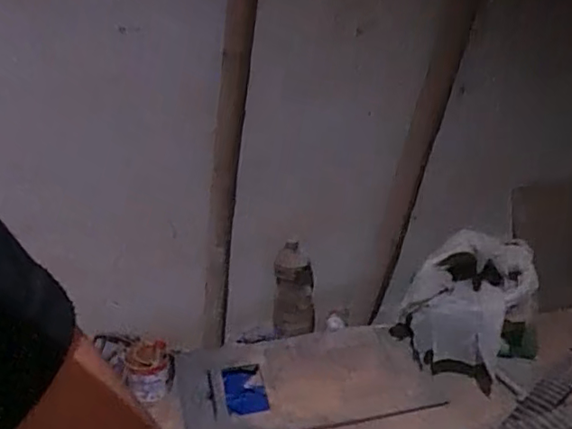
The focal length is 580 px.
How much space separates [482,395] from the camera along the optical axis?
4.454 feet

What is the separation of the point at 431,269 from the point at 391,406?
33.1 centimetres

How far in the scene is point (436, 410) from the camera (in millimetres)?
1326

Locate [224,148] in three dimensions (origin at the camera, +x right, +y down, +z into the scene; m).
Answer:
(-0.145, -0.156, 1.351)

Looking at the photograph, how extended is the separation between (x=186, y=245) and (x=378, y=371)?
0.58 m

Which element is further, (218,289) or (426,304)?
(218,289)

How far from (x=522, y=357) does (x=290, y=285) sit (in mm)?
631

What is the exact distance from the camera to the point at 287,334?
4.910ft

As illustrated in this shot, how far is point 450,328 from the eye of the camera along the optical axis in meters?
1.34

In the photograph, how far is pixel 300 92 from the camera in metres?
1.03

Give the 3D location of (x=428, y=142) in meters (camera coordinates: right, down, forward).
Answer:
(0.286, -0.144, 1.157)

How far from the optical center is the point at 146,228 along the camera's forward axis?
4.965ft

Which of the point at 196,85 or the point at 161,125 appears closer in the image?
the point at 196,85

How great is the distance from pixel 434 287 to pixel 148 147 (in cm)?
78.7

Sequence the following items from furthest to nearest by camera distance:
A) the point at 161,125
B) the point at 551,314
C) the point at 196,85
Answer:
the point at 551,314
the point at 161,125
the point at 196,85

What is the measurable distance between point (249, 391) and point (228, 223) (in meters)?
0.42

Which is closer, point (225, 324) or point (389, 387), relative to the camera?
point (389, 387)

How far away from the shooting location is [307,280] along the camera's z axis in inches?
60.80

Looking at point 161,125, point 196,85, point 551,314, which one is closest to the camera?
point 196,85

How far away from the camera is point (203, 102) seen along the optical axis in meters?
1.29

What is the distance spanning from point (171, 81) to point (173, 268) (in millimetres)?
500

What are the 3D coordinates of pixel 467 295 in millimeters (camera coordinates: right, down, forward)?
(422, 188, 1337)

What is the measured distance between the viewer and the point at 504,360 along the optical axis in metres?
1.49
